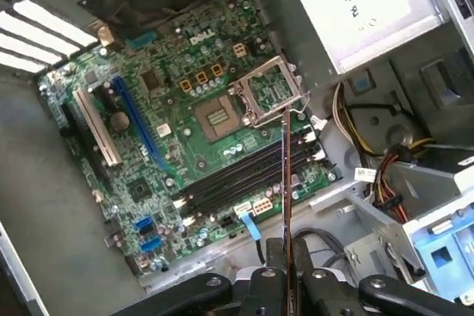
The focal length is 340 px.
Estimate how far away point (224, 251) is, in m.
0.379
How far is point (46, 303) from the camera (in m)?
0.244
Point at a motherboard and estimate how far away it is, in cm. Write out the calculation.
Position in the image: (168, 118)
Edge pixels: (86, 178), (296, 86)
Apparent size = √((296 − 86)² + (178 − 86)²) = 229 px
Real size ≈ 24.3 cm
Distance = focal length × real size ÷ apparent size = 340 × 24.3 ÷ 229 = 36.1 cm
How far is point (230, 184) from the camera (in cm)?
35.7
